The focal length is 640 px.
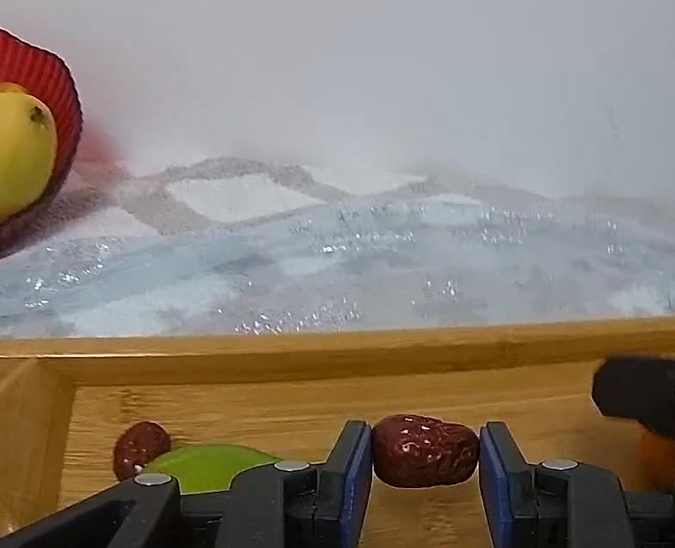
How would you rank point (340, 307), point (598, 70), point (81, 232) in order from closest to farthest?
1. point (340, 307)
2. point (81, 232)
3. point (598, 70)

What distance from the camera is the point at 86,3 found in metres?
0.476

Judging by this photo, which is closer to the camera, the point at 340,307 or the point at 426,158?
the point at 340,307

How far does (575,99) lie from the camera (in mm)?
562

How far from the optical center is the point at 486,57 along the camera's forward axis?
53.6 cm

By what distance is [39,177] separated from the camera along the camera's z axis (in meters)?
0.364

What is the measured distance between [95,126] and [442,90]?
1.023ft

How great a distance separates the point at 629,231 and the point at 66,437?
0.424 meters

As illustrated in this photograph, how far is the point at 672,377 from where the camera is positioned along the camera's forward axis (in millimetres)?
153

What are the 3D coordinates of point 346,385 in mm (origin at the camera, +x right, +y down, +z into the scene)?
(3, 46, 266)

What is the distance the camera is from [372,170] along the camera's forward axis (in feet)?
1.902

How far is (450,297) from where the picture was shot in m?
0.356

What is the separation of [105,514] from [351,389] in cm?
18.1

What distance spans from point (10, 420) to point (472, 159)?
1.578 ft

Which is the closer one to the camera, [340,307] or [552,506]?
[552,506]

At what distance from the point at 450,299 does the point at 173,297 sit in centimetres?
15.1

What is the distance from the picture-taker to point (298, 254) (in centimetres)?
38.6

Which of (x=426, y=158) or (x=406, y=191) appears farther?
(x=426, y=158)

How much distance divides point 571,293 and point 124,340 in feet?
0.850

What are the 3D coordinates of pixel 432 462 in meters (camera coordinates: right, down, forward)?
(0.021, 0.043, 0.140)

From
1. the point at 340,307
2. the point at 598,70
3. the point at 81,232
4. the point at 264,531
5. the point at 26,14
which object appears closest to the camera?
the point at 264,531

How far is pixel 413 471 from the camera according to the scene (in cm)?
14.0

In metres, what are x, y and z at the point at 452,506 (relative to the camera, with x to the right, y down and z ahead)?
(0.039, 0.083, 0.215)
